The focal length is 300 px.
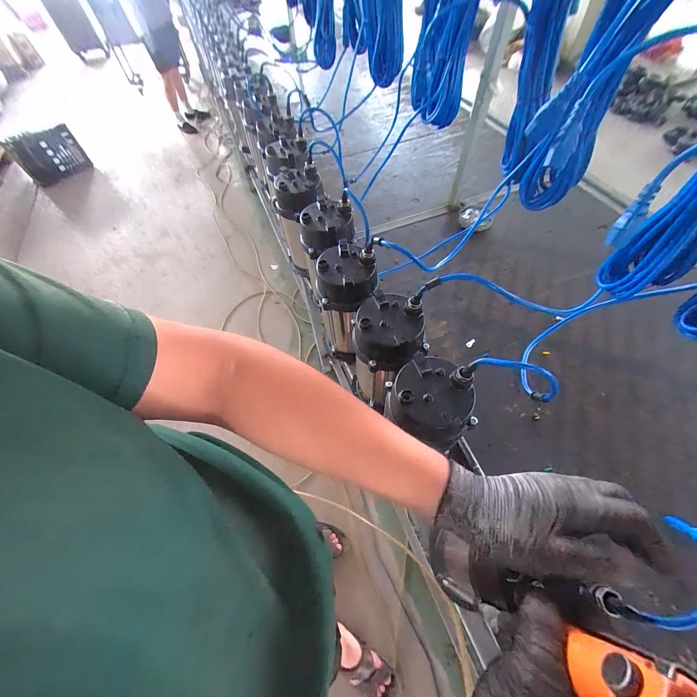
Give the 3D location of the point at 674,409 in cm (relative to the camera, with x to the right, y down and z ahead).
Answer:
(68.2, 12.7, 63.4)

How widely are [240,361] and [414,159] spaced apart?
3.955 feet

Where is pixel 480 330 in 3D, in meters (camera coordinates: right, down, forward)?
(0.338, -0.045, 0.773)

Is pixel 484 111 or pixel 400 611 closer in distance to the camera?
pixel 484 111

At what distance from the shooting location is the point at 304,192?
67.5cm

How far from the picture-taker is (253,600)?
230 millimetres

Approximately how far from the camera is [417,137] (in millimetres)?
1169

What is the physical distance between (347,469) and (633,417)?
0.698 meters

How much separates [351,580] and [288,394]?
124.1cm

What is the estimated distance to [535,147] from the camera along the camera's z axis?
0.487m

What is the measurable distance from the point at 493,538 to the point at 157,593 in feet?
0.787

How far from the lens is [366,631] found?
108.8cm

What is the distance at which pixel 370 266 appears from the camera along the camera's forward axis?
1.802 ft

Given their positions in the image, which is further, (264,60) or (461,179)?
(264,60)

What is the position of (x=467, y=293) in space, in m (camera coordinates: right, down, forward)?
(0.309, -0.144, 0.789)

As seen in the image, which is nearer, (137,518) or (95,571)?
(95,571)

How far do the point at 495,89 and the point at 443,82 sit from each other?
25.5cm

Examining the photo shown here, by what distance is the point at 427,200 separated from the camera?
3.321 feet

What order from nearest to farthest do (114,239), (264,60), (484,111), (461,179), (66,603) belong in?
1. (66,603)
2. (484,111)
3. (461,179)
4. (264,60)
5. (114,239)

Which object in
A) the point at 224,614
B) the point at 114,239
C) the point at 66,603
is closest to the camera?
the point at 66,603

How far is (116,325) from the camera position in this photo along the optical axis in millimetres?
221

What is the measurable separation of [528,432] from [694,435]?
1.022ft

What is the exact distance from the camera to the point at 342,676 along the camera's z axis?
1.013m
